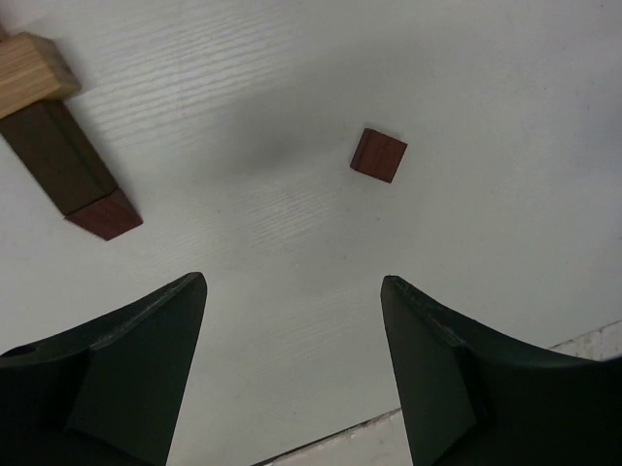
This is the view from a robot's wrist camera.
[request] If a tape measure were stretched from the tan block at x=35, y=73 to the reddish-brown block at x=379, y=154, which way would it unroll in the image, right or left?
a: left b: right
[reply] b
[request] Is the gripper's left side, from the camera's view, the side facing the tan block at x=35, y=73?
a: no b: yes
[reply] b
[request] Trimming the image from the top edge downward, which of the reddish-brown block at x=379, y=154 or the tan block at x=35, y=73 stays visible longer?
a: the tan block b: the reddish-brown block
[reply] b
